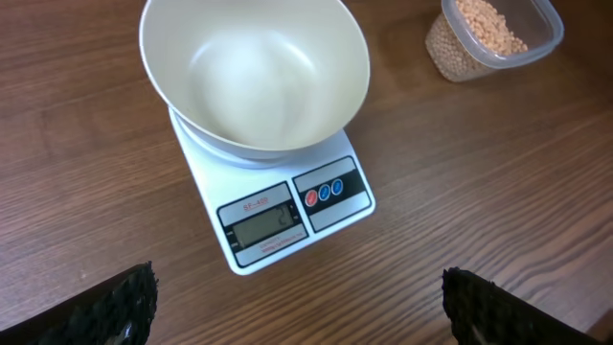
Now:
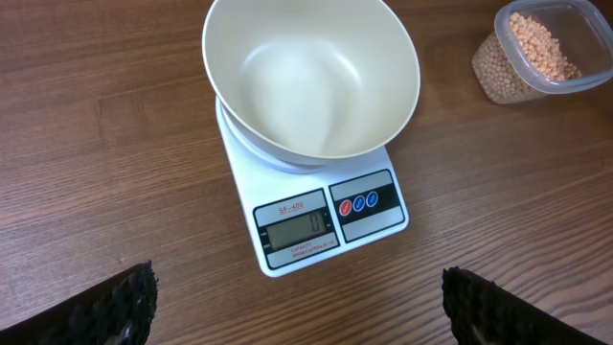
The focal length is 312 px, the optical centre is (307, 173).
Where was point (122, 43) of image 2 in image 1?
[60, 50]
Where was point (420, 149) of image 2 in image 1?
[381, 133]
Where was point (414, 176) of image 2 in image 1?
[377, 160]
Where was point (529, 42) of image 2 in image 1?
[475, 20]
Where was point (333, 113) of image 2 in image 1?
[290, 105]
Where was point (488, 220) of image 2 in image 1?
[452, 196]
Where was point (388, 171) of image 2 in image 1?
[350, 157]
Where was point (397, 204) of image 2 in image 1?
[363, 189]
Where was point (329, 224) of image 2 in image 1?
[296, 216]
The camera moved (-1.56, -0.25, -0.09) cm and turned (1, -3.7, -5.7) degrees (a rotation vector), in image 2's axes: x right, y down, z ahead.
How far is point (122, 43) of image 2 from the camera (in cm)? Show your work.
In image 1: (60, 50)
Lens distortion: small
With the camera's turn undone = (60, 50) rotated by (-1, 3.7, 5.7) degrees = (105, 40)
Shift in x = 105 - 122 = -17 px
Pixels from centre = 105 - 307 = -202 px
Depth = (focal length * move right - pixels from centre * move ahead) / shift = (312 * (-1.56) - (-202) * (-0.09)) / (-17) = (-486.72 - 18.18) / (-17) = -504.9 / (-17) = 29.7 cm
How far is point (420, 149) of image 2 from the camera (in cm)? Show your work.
In image 1: (381, 133)
Lens distortion: small
With the camera's turn undone = (381, 133) rotated by (-1, 3.7, 5.7) degrees = (406, 147)
Shift in x = 406 - 420 = -14 px
Pixels from centre = 406 - 307 = 99 px
Depth = (focal length * move right - pixels from centre * move ahead) / shift = (312 * (-1.56) - 99 * (-0.09)) / (-14) = (-486.72 - (-8.91)) / (-14) = -477.81 / (-14) = 34.1 cm
